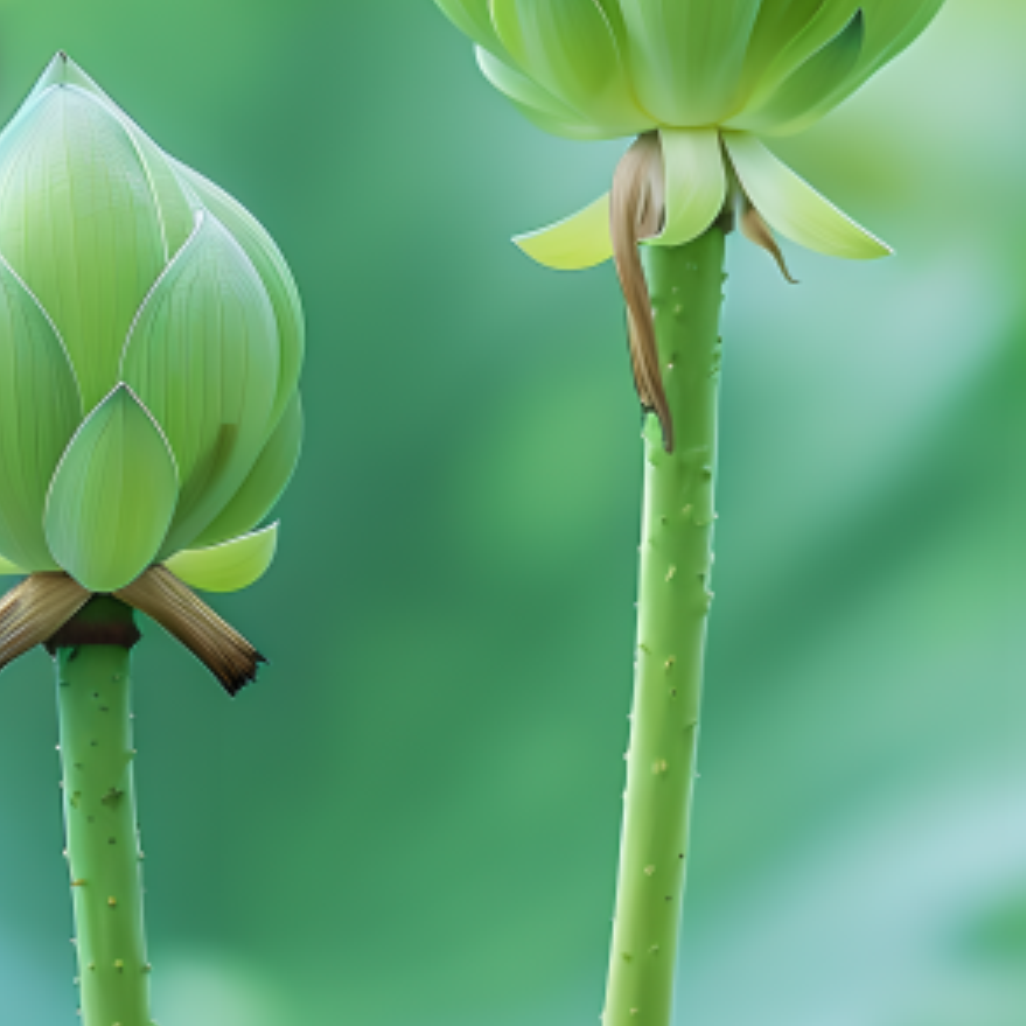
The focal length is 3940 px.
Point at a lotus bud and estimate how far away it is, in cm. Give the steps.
Location: (96, 379)
Edges: (61, 57), (229, 688)
Apparent size = √((229 − 61)² + (688 − 57)²) = 653 px
Physical size ≈ 9.8 cm
Depth = focal length × physical size / apparent size = 3940 × 9.8 / 653 = 59.1 cm
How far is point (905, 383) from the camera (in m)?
1.23
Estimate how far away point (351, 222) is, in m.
1.28
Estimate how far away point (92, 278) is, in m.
0.59
